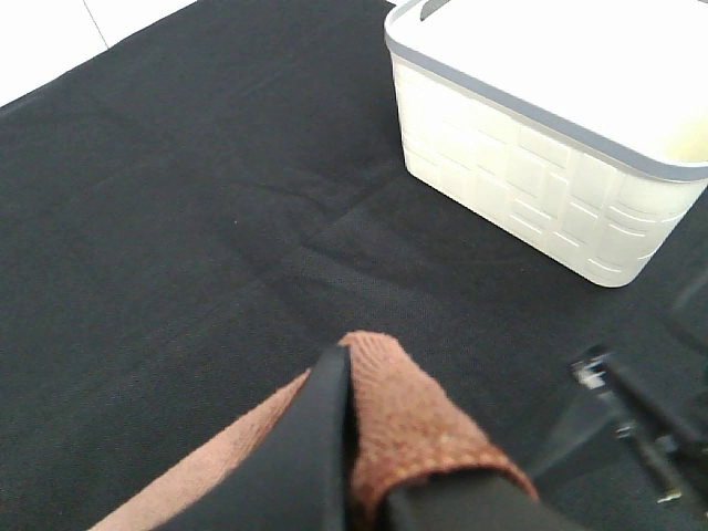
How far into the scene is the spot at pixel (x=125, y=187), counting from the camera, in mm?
roughly 747 millimeters
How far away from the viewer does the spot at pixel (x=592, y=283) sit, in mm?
roughly 577 millimeters
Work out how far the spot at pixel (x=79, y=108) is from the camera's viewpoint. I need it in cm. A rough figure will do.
roughly 86 centimeters
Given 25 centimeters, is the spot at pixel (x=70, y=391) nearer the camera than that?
no
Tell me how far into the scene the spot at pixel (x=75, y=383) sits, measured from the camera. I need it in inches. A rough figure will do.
roughly 23 inches
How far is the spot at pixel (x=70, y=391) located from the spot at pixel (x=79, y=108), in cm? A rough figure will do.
roughly 47 centimeters
